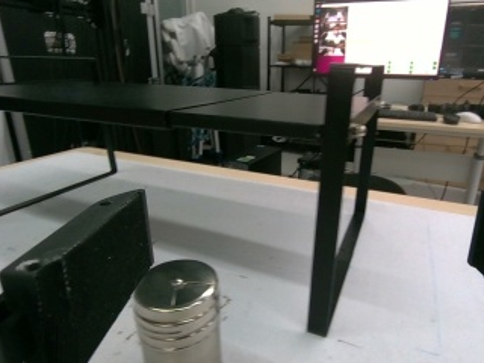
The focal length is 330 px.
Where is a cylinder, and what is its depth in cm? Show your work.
Position in the image: (177, 312)
Endpoints: (133, 310), (220, 310)
Span in the image = 220 − 133 = 87 px
True span ≈ 3.9 cm
Distance = focal length × true span / span in the image = 330 × 3.9 / 87 = 14.8 cm
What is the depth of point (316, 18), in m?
1.600
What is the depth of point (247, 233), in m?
0.362
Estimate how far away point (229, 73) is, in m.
2.460
